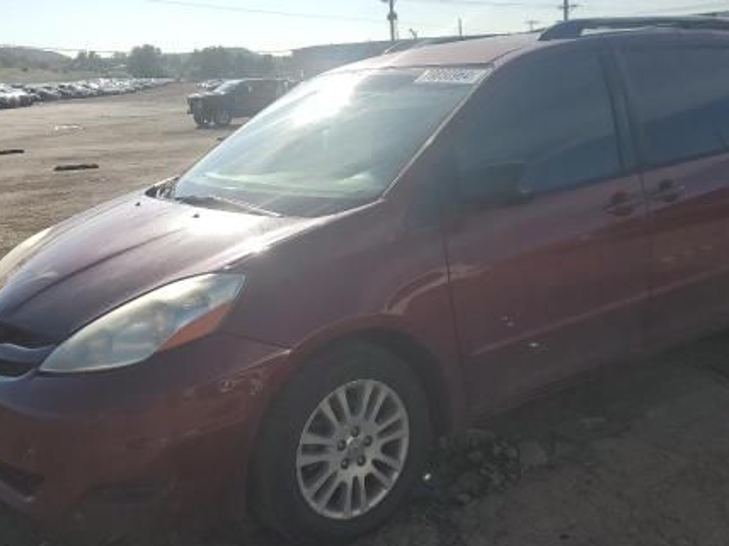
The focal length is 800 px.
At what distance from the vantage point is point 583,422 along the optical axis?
3771 mm

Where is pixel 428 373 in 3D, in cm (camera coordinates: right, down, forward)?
(24, 38, 303)

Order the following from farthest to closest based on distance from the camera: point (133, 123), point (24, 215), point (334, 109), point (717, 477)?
point (133, 123) > point (24, 215) > point (334, 109) > point (717, 477)

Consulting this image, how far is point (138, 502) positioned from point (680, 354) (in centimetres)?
328

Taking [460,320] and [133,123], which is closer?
[460,320]

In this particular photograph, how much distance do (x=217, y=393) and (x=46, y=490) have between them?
60cm

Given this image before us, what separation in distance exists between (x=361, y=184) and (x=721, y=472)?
1.90 metres

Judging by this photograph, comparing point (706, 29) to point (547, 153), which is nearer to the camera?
point (547, 153)

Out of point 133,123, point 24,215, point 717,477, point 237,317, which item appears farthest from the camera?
point 133,123

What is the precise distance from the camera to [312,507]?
2771 millimetres

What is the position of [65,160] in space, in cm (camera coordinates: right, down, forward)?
(-669, -252, 1854)

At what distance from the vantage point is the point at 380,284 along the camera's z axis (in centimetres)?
281

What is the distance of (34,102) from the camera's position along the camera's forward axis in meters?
68.2

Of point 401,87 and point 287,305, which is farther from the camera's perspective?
point 401,87

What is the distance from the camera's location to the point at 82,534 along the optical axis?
254cm

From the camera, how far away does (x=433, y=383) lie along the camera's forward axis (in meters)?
3.04

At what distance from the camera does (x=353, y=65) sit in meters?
4.18

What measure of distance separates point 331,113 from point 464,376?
1.46 m

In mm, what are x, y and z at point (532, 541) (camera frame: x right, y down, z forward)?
(603, 967, 2843)

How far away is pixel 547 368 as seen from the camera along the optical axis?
3.35 m

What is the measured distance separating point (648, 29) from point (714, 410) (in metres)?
1.93

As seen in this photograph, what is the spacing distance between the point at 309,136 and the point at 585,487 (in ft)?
6.44

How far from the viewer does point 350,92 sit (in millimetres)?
3865
